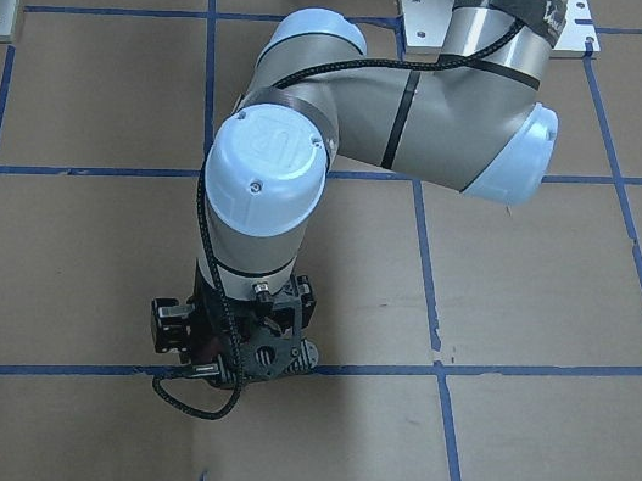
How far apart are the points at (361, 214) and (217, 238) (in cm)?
39.3
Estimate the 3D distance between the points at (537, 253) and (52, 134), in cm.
57.0
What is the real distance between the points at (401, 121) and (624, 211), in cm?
49.7
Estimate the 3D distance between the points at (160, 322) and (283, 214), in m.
0.214
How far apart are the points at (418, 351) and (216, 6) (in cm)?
52.5
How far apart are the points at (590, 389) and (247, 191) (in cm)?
50.6
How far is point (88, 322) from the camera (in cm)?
87.3
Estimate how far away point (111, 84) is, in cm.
103.1
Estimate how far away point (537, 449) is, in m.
0.828
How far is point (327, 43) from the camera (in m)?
0.620
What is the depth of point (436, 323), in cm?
89.3
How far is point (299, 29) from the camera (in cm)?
62.5
